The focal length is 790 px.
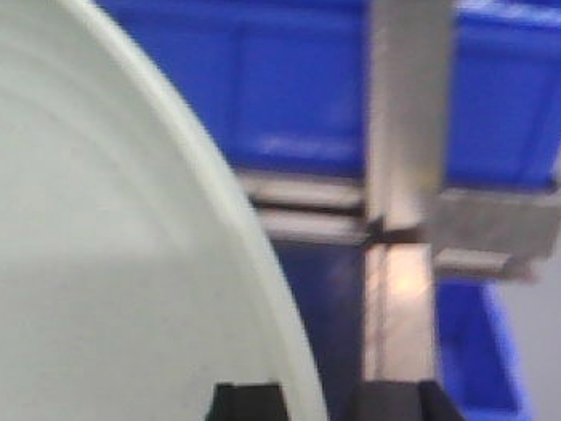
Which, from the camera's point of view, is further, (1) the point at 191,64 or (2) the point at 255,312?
(1) the point at 191,64

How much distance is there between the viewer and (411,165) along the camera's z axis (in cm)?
65.9

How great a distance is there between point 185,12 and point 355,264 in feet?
0.837

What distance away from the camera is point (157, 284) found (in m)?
0.140

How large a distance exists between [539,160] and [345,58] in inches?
8.10

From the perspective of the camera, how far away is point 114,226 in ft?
0.474

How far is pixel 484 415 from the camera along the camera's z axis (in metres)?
1.013

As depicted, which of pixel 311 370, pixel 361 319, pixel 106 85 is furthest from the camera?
pixel 361 319

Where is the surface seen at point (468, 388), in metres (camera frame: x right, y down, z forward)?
(0.280, 0.266, 1.162)

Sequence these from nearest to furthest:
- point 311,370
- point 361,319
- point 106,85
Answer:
point 311,370, point 106,85, point 361,319

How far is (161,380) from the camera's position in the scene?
0.141m

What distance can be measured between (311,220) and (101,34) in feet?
1.883

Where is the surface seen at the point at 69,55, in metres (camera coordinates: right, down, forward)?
(-0.036, -0.027, 0.138)

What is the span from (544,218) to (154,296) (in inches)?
25.17

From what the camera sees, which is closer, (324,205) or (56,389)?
(56,389)

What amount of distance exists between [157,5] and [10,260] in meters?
0.531

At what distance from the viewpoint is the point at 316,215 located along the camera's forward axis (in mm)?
702

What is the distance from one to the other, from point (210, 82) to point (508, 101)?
26.1 cm

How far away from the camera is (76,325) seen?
15.0 cm

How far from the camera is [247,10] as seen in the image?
660 millimetres

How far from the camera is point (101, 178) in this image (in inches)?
5.69

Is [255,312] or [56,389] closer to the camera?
[255,312]

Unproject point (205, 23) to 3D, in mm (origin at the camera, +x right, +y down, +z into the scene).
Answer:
(-62, -157, 671)
